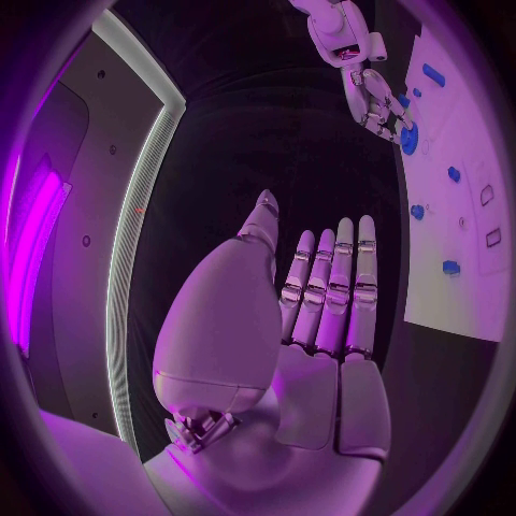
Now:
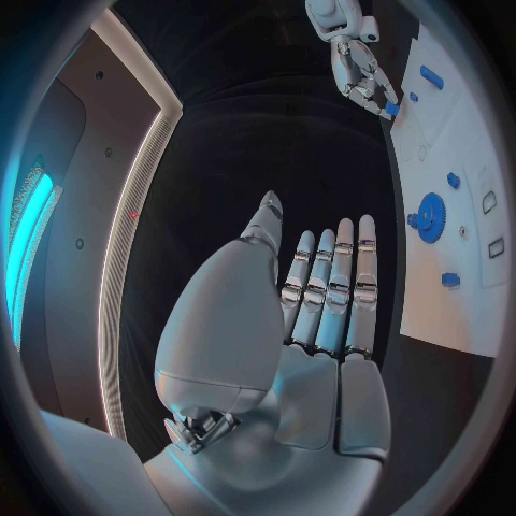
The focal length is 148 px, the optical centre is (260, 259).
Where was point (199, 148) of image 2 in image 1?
[203, 143]
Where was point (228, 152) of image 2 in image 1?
[233, 145]
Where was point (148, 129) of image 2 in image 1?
[152, 125]
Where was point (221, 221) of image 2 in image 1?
[228, 214]
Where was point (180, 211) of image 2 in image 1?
[185, 205]
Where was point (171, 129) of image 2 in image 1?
[174, 124]
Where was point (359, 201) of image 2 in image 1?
[362, 196]
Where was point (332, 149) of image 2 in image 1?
[336, 142]
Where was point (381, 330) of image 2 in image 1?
[384, 320]
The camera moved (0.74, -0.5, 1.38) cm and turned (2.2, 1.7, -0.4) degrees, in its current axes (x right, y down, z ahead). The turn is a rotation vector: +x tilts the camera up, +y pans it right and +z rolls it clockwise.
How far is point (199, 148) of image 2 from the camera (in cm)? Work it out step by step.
Match in image 1: (203, 143)
Lens distortion: too large to triangulate
Depth ≈ 92.5 cm
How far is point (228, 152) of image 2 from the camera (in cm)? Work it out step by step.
Match in image 1: (233, 145)
Lens distortion: too large to triangulate
Depth ≈ 81.9 cm
